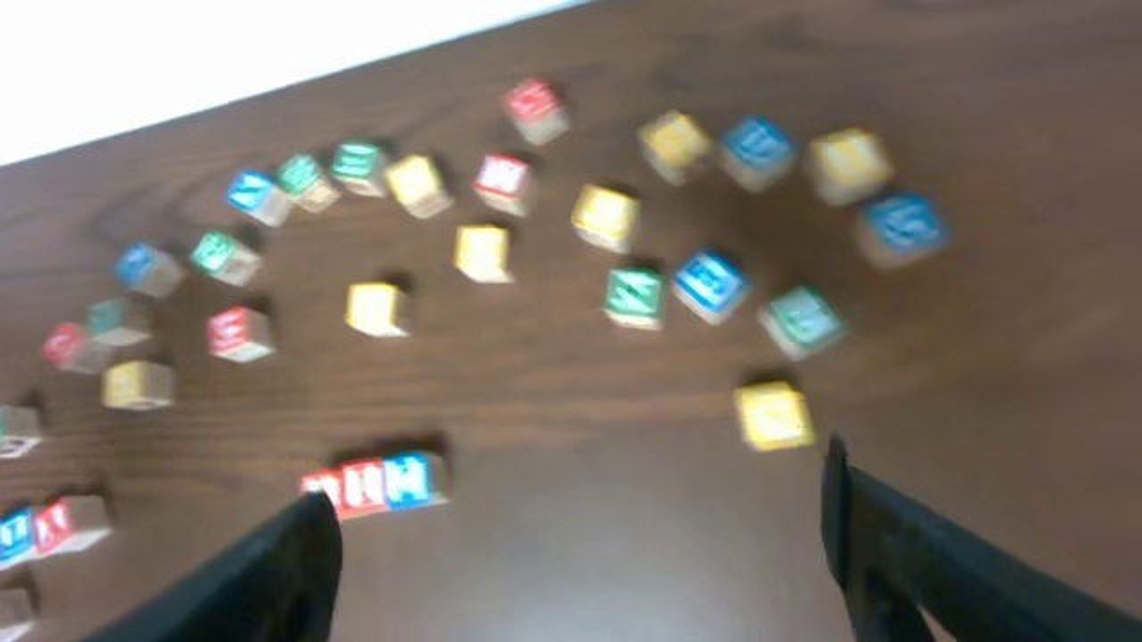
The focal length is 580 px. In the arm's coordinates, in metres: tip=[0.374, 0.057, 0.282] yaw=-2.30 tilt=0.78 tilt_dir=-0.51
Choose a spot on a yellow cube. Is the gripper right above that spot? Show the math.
Yellow cube: at (771, 403)
Where the gripper would land: (662, 518)
Gap right in the picture ≈ 0.068 m
Gap up in the picture ≈ 0.065 m
Picture right, in the arm's axes = (cos(yaw), sin(yaw)) = (cos(-2.30), sin(-2.30)) = (-0.666, -0.746)
Picture up, in the arm's axes = (-sin(yaw), cos(yaw)) = (0.746, -0.666)
Move = gap right × picture right + gap up × picture up = 0.068 × (-0.666, -0.746) + 0.065 × (0.746, -0.666) = (0.003, -0.094) m
Goal = tip + move = (0.374, 0.057) + (0.003, -0.094) = (0.377, -0.037) m
Length of the move = √(0.003² + (-0.094)²) = 0.094 m
Lined up (within 0.02 m)? 0.094 ≥ 0.02, so no
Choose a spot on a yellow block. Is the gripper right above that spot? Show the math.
Yellow block: at (675, 139)
Where the gripper would land: (662, 518)
Gap right in the picture ≈ 0.022 m
Gap up in the picture ≈ 0.245 m
Picture right, in the arm's axes = (cos(yaw), sin(yaw)) = (cos(-2.30), sin(-2.30)) = (-0.666, -0.746)
Picture up, in the arm's axes = (-sin(yaw), cos(yaw)) = (0.746, -0.666)
Move = gap right × picture right + gap up × picture up = 0.022 × (-0.666, -0.746) + 0.245 × (0.746, -0.666) = (0.168, -0.180) m
Goal = tip + move = (0.374, 0.057) + (0.168, -0.180) = (0.542, -0.123) m
Length of the move = √(0.168² + (-0.180)²) = 0.246 m
Lined up (within 0.02 m)? 0.246 ≥ 0.02, so no
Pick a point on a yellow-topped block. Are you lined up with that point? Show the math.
Yellow-topped block: at (482, 239)
Where the gripper would land: (662, 518)
Gap right in the picture ≈ -0.113 m
Gap up in the picture ≈ 0.183 m
Picture right, in the arm's axes = (cos(yaw), sin(yaw)) = (cos(-2.30), sin(-2.30)) = (-0.666, -0.746)
Picture up, in the arm's axes = (-sin(yaw), cos(yaw)) = (0.746, -0.666)
Move = gap right × picture right + gap up × picture up = -0.113 × (-0.666, -0.746) + 0.183 × (0.746, -0.666) = (0.212, -0.038) m
Goal = tip + move = (0.374, 0.057) + (0.212, -0.038) = (0.586, 0.019) m
Length of the move = √(0.212² + (-0.038)²) = 0.215 m
Lined up (within 0.02 m)? 0.215 ≥ 0.02, so no
